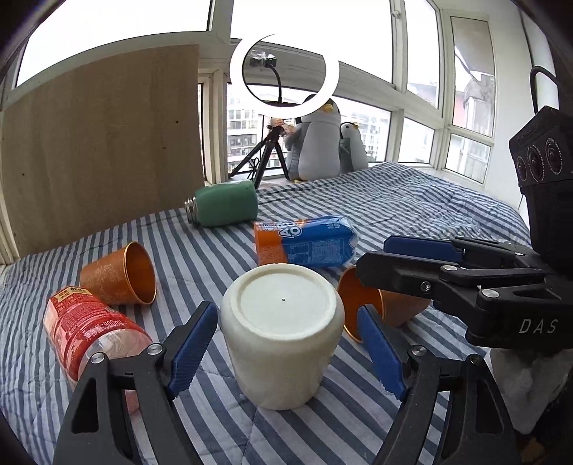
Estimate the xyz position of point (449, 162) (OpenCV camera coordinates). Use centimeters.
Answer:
(129.4, -65.0, 132.2)

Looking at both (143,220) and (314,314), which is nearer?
(314,314)

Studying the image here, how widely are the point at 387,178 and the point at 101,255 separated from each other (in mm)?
802

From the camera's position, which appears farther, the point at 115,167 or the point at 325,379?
the point at 115,167

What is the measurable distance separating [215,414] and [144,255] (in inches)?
7.81

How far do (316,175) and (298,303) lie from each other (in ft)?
1.900

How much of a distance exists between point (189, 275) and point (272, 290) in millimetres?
184

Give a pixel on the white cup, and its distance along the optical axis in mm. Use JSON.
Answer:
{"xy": [283, 333], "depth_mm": 96}

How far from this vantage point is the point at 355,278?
20.3cm

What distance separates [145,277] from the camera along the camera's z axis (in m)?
0.233

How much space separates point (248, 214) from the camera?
380 millimetres

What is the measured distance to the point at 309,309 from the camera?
110 millimetres

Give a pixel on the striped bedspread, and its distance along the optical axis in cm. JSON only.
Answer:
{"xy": [447, 207], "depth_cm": 51.7}

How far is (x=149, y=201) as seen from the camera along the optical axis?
411 mm

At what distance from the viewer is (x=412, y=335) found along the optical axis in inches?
7.52

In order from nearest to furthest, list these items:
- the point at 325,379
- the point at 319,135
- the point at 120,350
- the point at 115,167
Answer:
1. the point at 120,350
2. the point at 325,379
3. the point at 115,167
4. the point at 319,135

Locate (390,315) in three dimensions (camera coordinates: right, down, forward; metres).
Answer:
(0.083, 0.058, 0.158)

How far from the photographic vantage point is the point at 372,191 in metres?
0.591

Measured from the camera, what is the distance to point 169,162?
0.409 metres
